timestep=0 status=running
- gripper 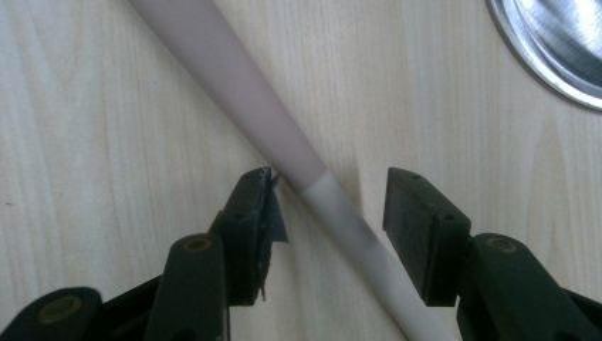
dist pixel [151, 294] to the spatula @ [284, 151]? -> 5.3 centimetres
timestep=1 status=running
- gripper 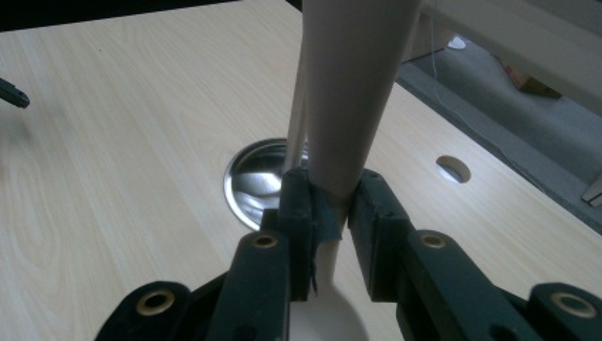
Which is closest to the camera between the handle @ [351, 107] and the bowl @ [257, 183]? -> the handle
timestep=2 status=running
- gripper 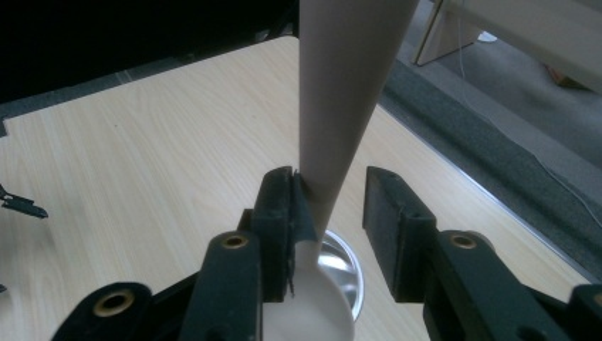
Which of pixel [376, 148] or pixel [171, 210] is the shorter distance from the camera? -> pixel [171, 210]
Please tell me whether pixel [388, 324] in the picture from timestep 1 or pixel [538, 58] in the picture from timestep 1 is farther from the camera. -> pixel [538, 58] in the picture from timestep 1
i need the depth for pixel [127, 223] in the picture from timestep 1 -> 30.5 centimetres
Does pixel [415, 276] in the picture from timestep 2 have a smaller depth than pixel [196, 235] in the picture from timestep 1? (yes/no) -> yes
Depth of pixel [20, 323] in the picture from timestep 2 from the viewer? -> 31.5 centimetres
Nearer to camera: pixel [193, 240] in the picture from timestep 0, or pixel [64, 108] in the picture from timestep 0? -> pixel [193, 240] in the picture from timestep 0
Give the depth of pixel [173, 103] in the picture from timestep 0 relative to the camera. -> 11.8 centimetres
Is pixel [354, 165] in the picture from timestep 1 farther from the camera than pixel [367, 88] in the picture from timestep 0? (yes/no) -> no
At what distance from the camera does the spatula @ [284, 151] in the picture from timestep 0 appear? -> 9.8 centimetres
